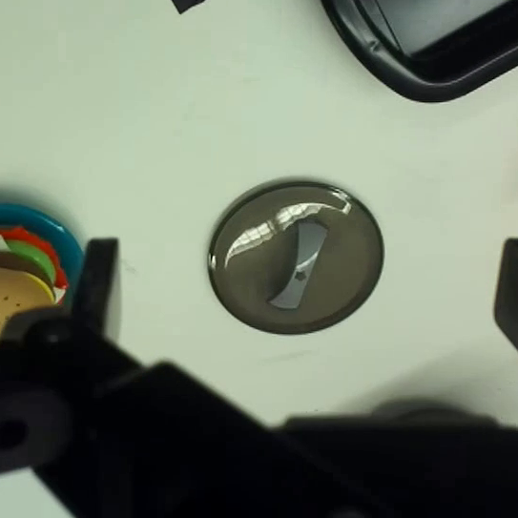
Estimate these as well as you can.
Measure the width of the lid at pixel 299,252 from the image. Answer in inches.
4 inches

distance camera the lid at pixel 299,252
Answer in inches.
17 inches

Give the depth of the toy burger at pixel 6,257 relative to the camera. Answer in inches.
16 inches

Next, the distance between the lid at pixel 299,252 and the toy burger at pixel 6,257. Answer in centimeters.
18 centimeters

